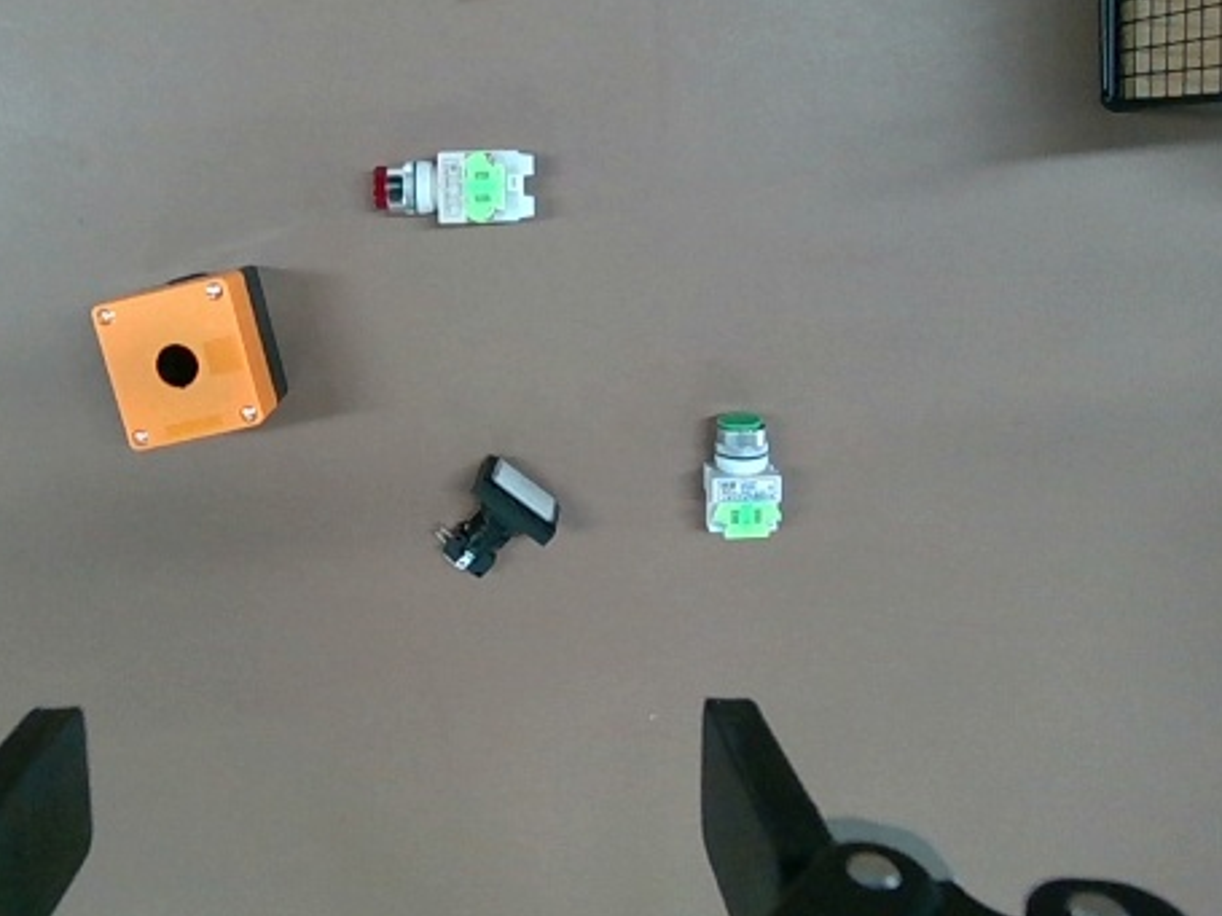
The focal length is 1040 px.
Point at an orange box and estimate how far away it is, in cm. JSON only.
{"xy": [186, 345], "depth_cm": 51.5}
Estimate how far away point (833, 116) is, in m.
0.545
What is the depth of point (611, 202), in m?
0.557
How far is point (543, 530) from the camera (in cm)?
55.8
